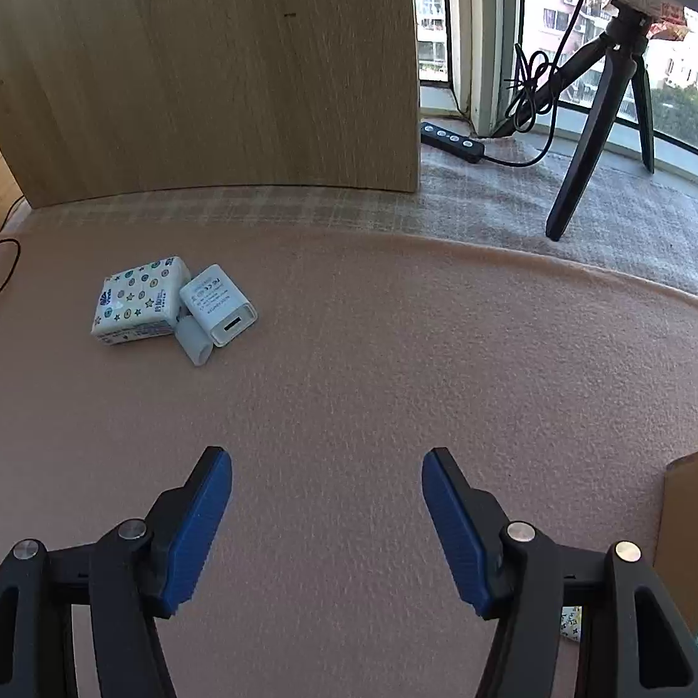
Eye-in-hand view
To reach the white charger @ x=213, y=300, which vertical direction in the picture must the wooden board @ x=168, y=54 travel?
=> down
Fingers open to 0.02 m. Is the white charger narrow enough for them?
=> no
